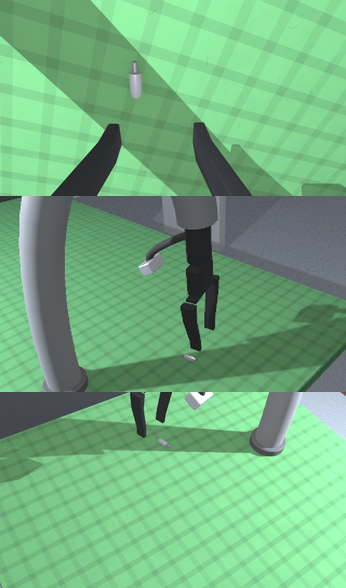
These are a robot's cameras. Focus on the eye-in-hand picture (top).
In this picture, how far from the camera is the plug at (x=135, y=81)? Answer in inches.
approximately 7.8 in
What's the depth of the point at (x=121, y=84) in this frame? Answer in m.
approximately 0.211 m
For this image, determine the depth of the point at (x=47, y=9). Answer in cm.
approximately 17.5 cm
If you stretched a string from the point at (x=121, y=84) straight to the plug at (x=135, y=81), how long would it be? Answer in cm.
approximately 2.1 cm
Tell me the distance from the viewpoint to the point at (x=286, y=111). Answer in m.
approximately 0.244 m
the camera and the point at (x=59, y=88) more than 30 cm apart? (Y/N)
N
